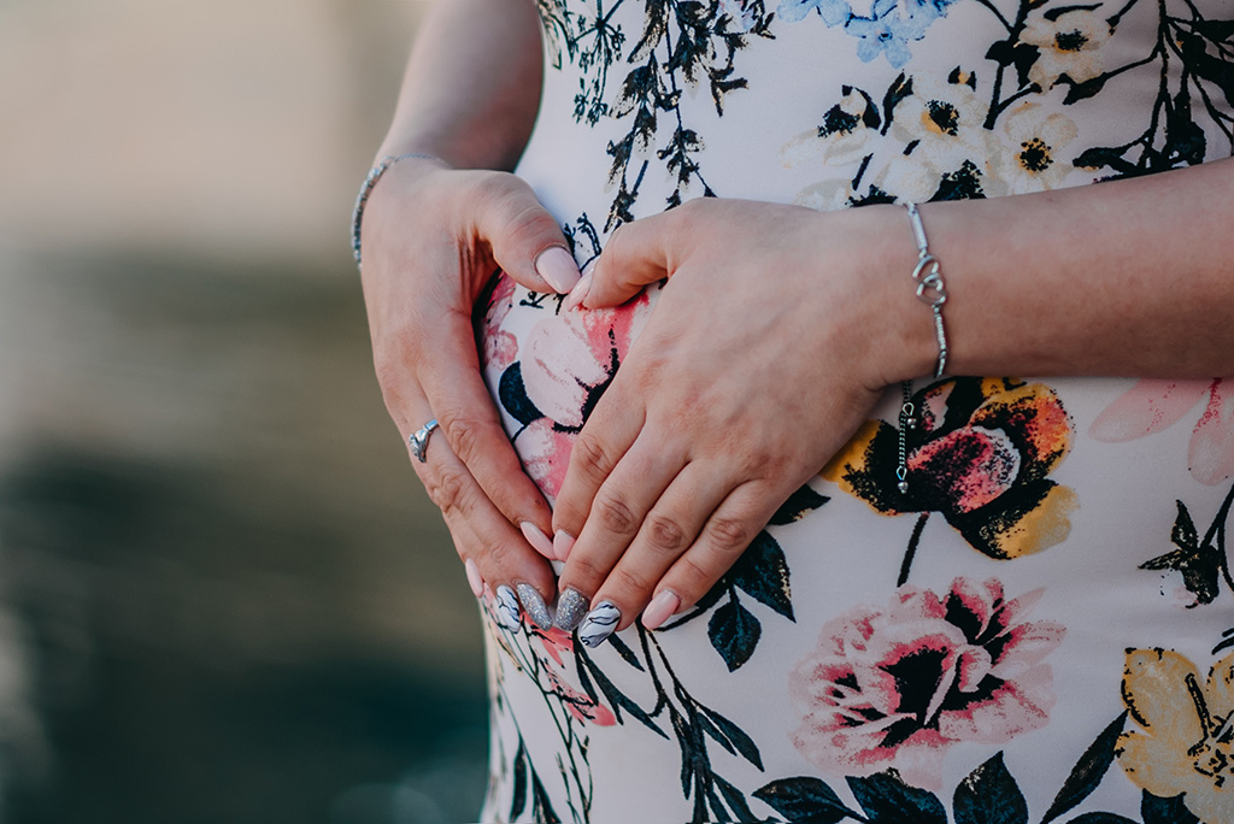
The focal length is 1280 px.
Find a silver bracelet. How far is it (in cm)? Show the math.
Location: (935, 302)
Endpoints: (906, 493), (916, 204)
Size in the image = √((916 - 906)² + (493 - 204)²) = 289 px
Real size ≈ 9.0 cm
Distance = focal length × real size / size in the image = 1280 × 9.0 / 289 = 39.9 cm
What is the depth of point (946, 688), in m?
0.43
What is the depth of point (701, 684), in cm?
45.6
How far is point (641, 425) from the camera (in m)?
0.44
